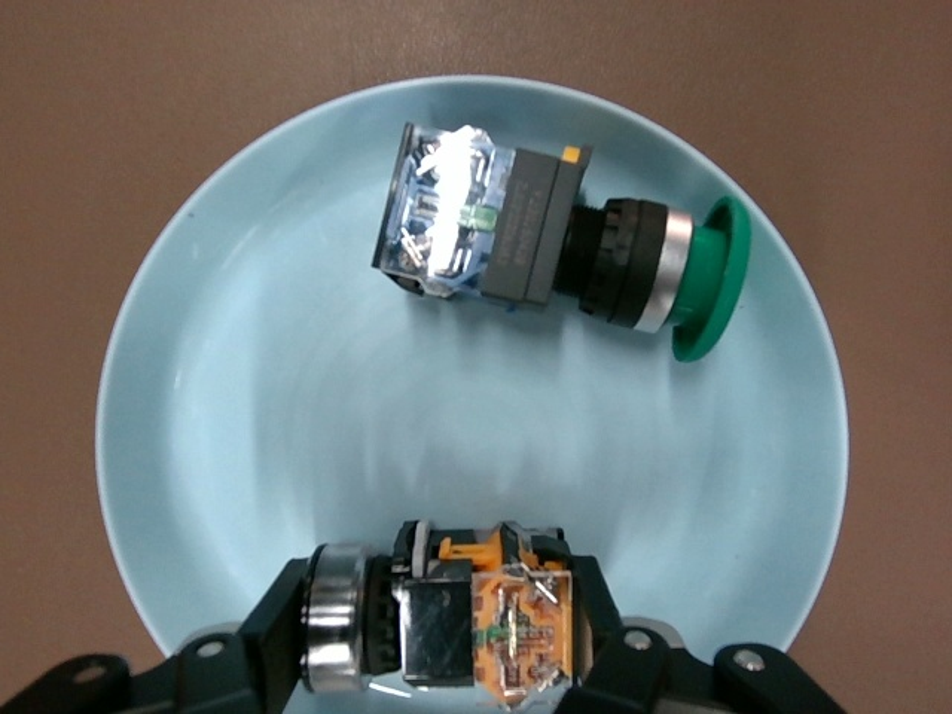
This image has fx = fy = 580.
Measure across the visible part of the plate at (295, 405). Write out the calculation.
True size: about 17.7 cm
Opposite edges: (106, 362), (838, 370)
Apparent size = sqrt((838 - 106)^2 + (370 - 362)^2) = 732 px
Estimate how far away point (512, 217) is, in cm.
12.4
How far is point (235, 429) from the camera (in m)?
0.159
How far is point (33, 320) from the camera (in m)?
0.163
